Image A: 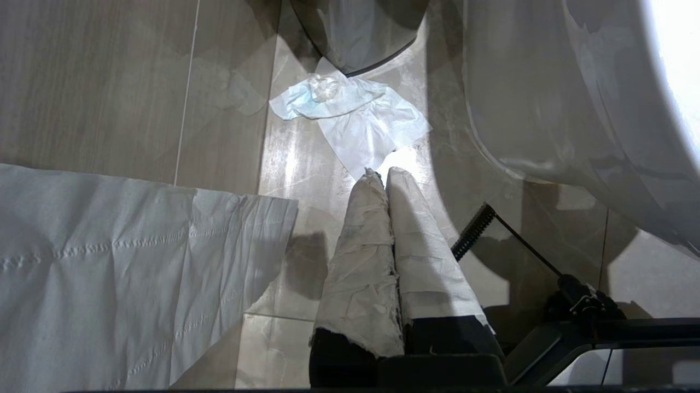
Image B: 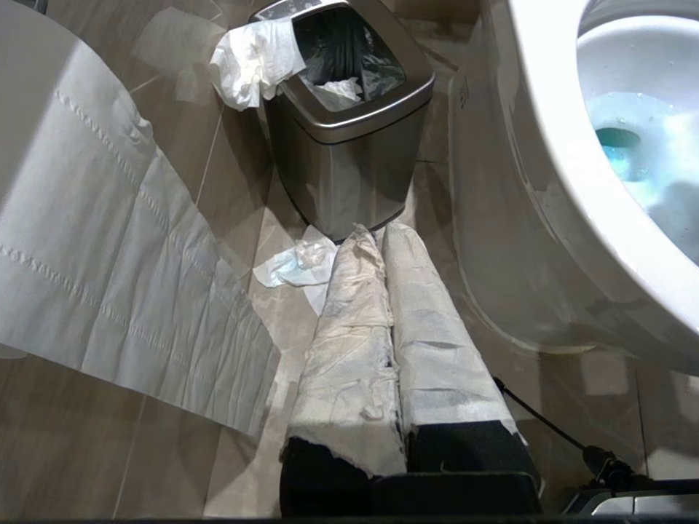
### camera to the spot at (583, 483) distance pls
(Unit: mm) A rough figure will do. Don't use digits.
seven hundred millimetres

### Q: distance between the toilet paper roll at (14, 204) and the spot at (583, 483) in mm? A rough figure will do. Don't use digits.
seven hundred ninety-five millimetres

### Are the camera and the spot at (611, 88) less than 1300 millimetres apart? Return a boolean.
true

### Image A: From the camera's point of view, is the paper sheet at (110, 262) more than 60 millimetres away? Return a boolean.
true

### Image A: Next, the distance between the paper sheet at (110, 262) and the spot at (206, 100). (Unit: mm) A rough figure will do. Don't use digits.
three hundred twenty millimetres

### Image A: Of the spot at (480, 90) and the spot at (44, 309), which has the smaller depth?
the spot at (44, 309)

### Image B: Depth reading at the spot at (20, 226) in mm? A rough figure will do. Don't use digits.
one hundred forty-three millimetres

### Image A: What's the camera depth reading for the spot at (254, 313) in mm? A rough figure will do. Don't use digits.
six hundred forty millimetres

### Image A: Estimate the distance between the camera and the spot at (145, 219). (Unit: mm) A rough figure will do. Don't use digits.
one hundred forty-seven millimetres

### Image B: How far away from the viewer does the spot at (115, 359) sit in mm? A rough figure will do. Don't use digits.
two hundred millimetres

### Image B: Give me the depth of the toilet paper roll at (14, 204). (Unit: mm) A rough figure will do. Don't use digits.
one hundred forty-two millimetres

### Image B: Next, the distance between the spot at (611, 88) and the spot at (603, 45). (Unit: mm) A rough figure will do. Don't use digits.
seventy-one millimetres

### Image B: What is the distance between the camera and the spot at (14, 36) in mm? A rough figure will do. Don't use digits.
one hundred fifty-three millimetres

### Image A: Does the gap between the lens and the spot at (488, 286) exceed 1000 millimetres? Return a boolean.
false

